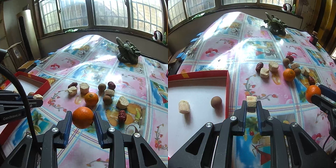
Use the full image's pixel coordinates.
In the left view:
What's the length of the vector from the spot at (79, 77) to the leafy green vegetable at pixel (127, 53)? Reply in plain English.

Between the spot at (79, 77) and the leafy green vegetable at pixel (127, 53), the distance is 0.279m.

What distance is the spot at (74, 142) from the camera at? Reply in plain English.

The camera is separated from the spot at (74, 142) by 0.136m.

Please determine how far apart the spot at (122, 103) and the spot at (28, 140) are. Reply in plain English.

Measured point to point, the spot at (122, 103) and the spot at (28, 140) are 0.193m apart.

